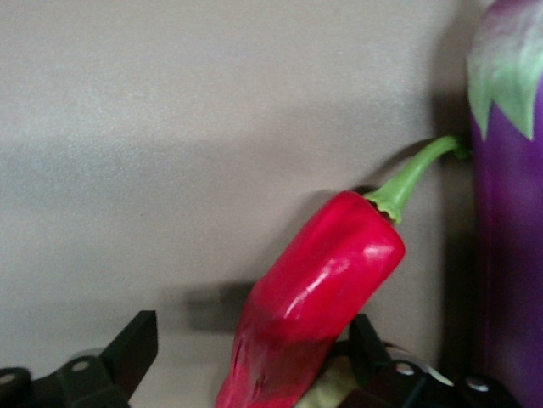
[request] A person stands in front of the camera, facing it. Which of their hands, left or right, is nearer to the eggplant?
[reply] left
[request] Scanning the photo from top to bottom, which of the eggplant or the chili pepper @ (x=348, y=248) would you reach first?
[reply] the eggplant
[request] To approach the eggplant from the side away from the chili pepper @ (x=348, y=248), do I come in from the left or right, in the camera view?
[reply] right
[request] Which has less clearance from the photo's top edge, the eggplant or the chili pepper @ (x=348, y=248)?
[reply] the eggplant
